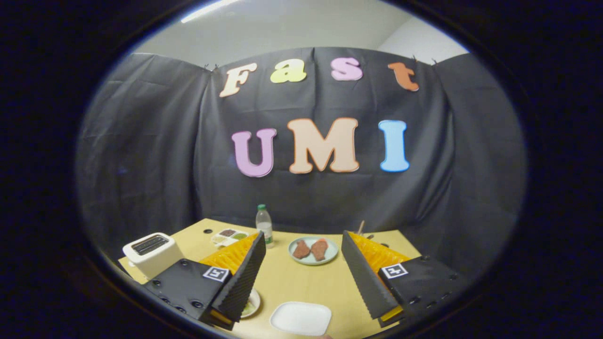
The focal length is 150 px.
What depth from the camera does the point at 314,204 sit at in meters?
0.801

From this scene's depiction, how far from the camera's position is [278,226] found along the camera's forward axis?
86.0 centimetres

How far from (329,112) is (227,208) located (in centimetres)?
90.8

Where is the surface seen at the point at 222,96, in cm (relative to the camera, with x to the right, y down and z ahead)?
(-58.1, -64.1, 83.5)

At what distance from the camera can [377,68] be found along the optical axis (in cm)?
63.2

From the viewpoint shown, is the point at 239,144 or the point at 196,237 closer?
the point at 196,237

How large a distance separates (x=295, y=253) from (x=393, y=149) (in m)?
0.715

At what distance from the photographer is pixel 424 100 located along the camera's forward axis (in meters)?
0.607

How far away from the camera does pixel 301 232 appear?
84.3 centimetres

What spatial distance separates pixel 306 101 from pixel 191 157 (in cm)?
85.9

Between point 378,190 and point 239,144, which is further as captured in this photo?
point 239,144

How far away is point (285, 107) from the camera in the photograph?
76.4cm

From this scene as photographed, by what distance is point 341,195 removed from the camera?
770mm

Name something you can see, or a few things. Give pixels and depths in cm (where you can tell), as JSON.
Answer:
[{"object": "small white tray", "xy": [229, 236], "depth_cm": 61.1}, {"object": "small round dish", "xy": [254, 302]}, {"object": "tabletop", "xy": [301, 282], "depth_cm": 37.3}, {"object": "white square dish", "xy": [301, 318]}, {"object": "clear bottle", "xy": [264, 223]}, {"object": "round plate", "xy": [313, 250], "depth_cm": 54.1}]

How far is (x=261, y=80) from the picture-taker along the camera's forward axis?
773 mm

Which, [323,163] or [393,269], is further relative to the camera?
[323,163]

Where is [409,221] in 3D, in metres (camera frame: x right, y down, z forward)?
(0.595, 0.306, 0.707)

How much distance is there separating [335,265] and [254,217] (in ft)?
1.971
